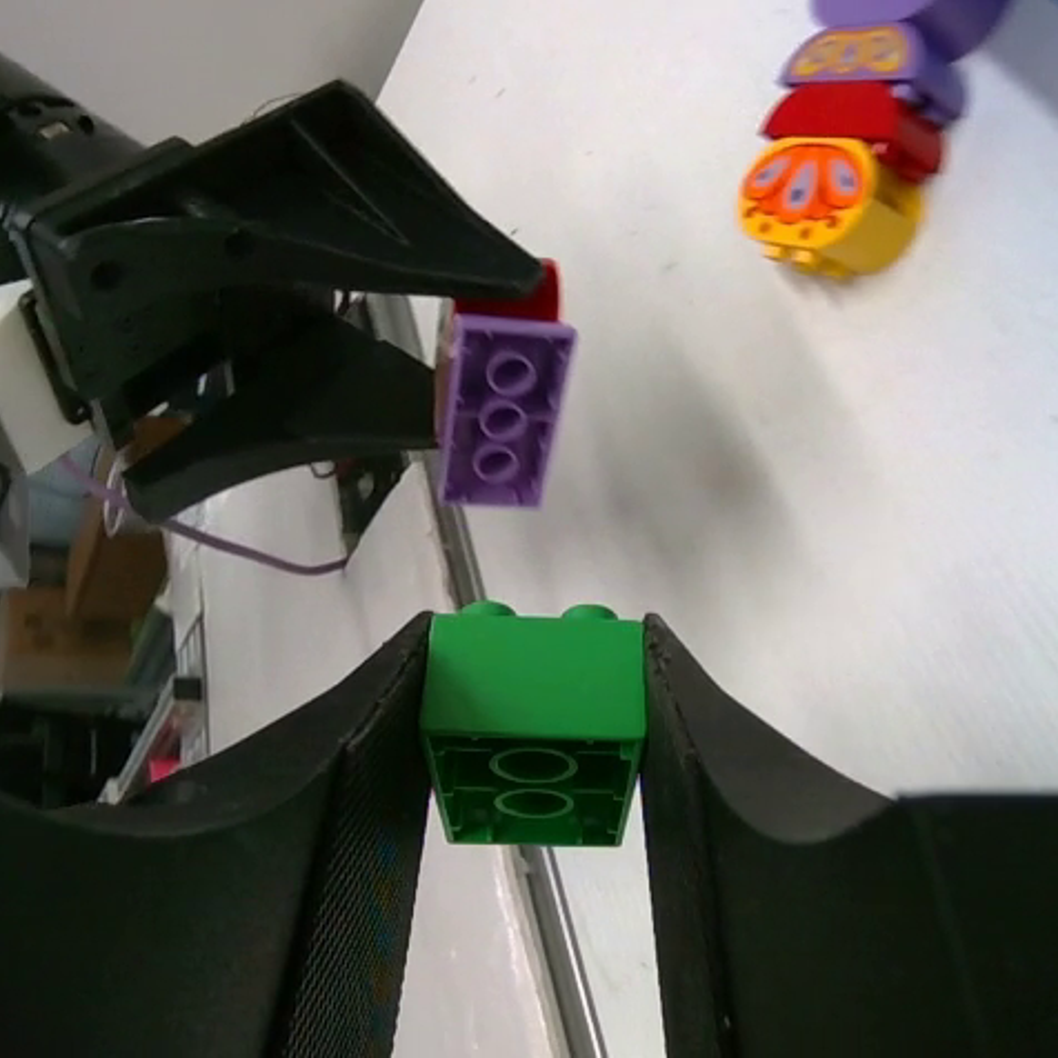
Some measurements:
Q: In image pixel coordinates, with x growing rightward, does the green lego at (536, 701) have a larger x value than the yellow lego at (827, 212)?
A: no
Q: If a printer prints this photo starting from its bottom edge, which of the yellow lego at (827, 212) or the green lego at (536, 701) gets printed first?
A: the green lego
Q: Which way in the image should the green lego at (536, 701) be dragged so it ends up nearer the yellow lego at (827, 212), right or left?
A: right
Q: If your eyes travel down the frame, which of the green lego at (536, 701) or the yellow lego at (827, 212) is the final one they meet?
A: the green lego
